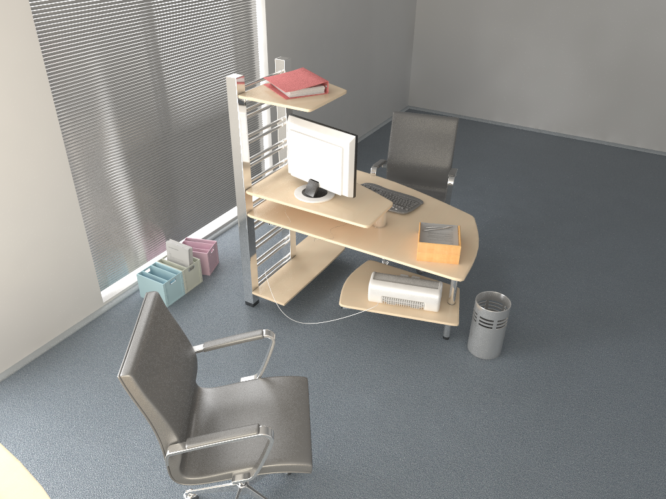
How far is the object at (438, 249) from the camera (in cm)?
323.4
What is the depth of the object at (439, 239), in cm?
320.4
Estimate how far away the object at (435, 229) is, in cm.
327.6
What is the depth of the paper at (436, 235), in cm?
321.4
